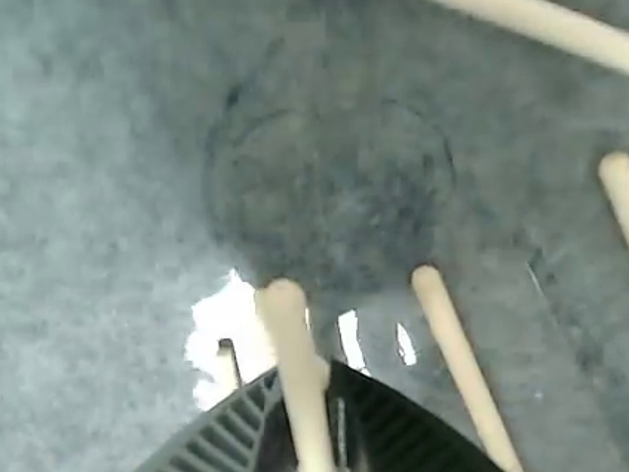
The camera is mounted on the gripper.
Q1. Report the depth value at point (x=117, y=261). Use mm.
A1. Its depth is about 135 mm.

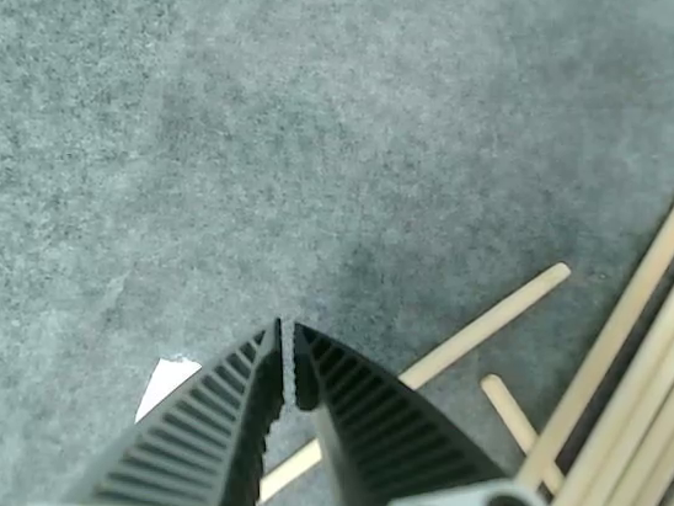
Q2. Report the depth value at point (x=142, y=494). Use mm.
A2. Its depth is about 79 mm.

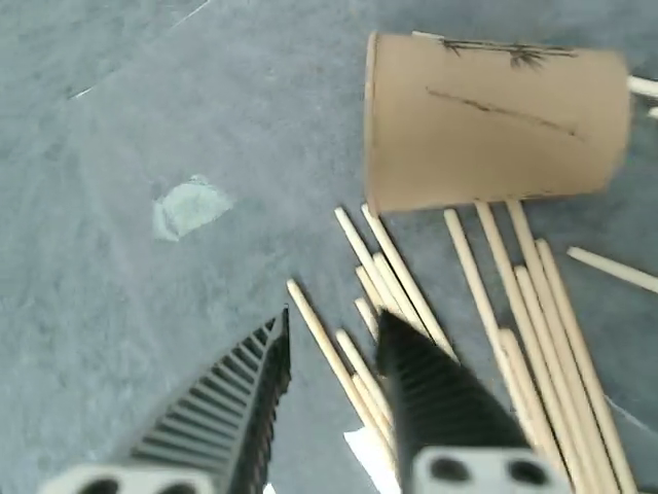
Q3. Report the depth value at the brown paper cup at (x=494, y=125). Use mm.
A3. Its depth is about 152 mm.

